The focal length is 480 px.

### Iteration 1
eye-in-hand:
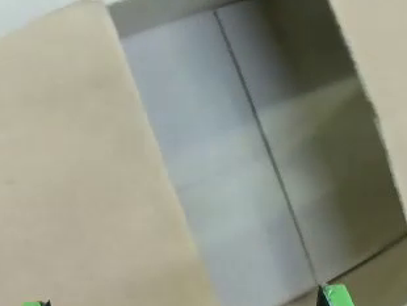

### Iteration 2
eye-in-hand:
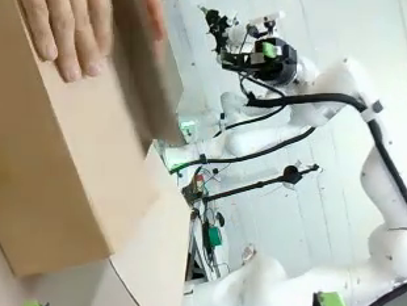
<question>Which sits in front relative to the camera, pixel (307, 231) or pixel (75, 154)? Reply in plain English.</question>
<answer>It's pixel (75, 154).</answer>
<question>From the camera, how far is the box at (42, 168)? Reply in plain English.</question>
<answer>It's about 36.9 cm away.</answer>
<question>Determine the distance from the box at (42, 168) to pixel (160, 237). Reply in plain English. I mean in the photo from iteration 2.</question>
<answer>Just about 22.5 cm.</answer>
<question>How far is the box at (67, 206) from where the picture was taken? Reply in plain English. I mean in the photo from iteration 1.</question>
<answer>It's 20.9 cm away.</answer>
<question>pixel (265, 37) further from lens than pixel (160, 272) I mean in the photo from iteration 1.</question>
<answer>yes</answer>
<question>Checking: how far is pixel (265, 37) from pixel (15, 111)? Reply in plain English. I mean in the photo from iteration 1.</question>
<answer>My estimate is 23.6 cm.</answer>
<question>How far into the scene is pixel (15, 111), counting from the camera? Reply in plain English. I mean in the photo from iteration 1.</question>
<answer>Maybe 20.7 cm.</answer>
